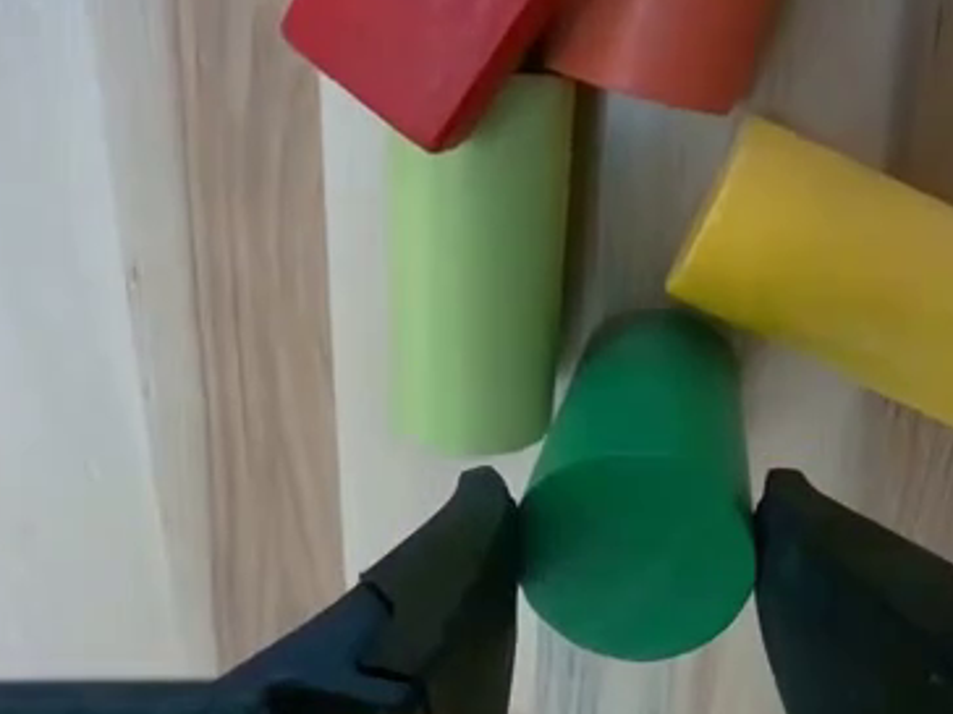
**Question:** In standard pixel coordinates, does the lime bar have a larger x-coordinate than the yellow cylinder at pixel (899, 283)?
**Answer:** No

**Question:** If a waterline drawn on the image rose steadily from its bottom edge, which of the lime bar or the green cylinder at pixel (640, 519) would it reach first?
**Answer:** The green cylinder

**Question:** If this photo were printed on thin paper and viewed from the back against a light, which side would the yellow cylinder at pixel (899, 283) be on, right or left?
**Answer:** Left

**Question:** If the robot grabbed the green cylinder at pixel (640, 519) when it meant to grab the lime bar, did it err to the right or left?
**Answer:** Right

